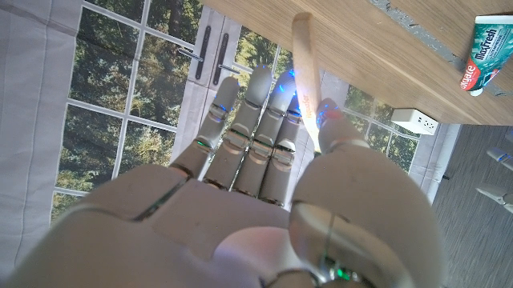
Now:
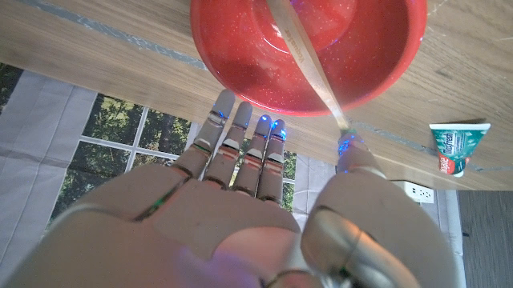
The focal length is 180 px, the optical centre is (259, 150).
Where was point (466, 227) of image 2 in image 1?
[449, 172]
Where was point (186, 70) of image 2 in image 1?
out of view
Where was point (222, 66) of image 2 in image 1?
out of view
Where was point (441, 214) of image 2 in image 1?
[436, 146]
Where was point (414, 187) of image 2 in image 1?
[420, 116]
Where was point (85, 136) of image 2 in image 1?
[87, 2]
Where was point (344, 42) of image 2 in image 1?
out of view
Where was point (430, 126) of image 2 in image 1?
[477, 18]
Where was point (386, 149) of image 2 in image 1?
[412, 59]
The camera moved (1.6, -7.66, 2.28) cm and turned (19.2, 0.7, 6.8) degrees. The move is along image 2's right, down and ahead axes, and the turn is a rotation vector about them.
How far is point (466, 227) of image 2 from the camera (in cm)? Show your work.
In image 1: (449, 172)
Lens distortion: small, but non-square pixels can throw off triangulation
Depth by eye ~ 125.3 cm
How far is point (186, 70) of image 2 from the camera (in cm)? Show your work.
In image 1: out of view, so can't triangulate
Depth by eye ~ 28.4 cm
